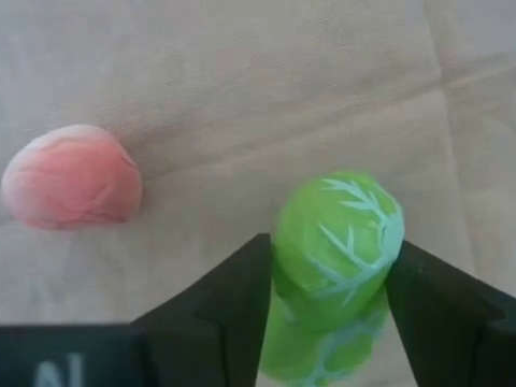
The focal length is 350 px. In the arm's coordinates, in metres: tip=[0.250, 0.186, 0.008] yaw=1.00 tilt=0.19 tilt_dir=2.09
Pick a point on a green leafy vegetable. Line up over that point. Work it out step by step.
Green leafy vegetable: at (335, 253)
Going straight down, the gripper lands at: (335, 253)
Offset right in the picture ≈ -0.003 m
Offset up in the picture ≈ 0.007 m
Picture right, in the arm's axes = (cos(yaw), sin(yaw)) = (cos(1.00), sin(1.00)) = (0.540, 0.841)
Picture up, in the arm's axes = (-sin(yaw), cos(yaw)) = (-0.841, 0.540)
Move = offset right * picture right + offset up * picture up = -0.003 * (0.540, 0.841) + 0.007 * (-0.841, 0.540) = (-0.008, 0.001) m
Goal = tip + move = (0.250, 0.186) + (-0.008, 0.001) = (0.242, 0.187) m
Length of the move = sqrt((-0.008)^2 + 0.001^2) = 0.008 m
Lined up already (within 0.02 m)? 0.008 < 0.02, so yes
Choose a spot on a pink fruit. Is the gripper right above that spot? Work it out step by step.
Pink fruit: at (71, 176)
Going straight down, the gripper lands at: (335, 253)
Offset right in the picture ≈ -0.070 m
Offset up in the picture ≈ 0.026 m
Picture right, in the arm's axes = (cos(yaw), sin(yaw)) = (cos(1.00), sin(1.00)) = (0.540, 0.841)
Picture up, in the arm's axes = (-sin(yaw), cos(yaw)) = (-0.841, 0.540)
Move = offset right * picture right + offset up * picture up = -0.070 * (0.540, 0.841) + 0.026 * (-0.841, 0.540) = (-0.060, -0.045) m
Goal = tip + move = (0.250, 0.186) + (-0.060, -0.045) = (0.190, 0.141) m
Length of the move = sqrt((-0.060)^2 + (-0.045)^2) = 0.075 m
Lined up (within 0.02 m)? 0.075 >= 0.02, so no
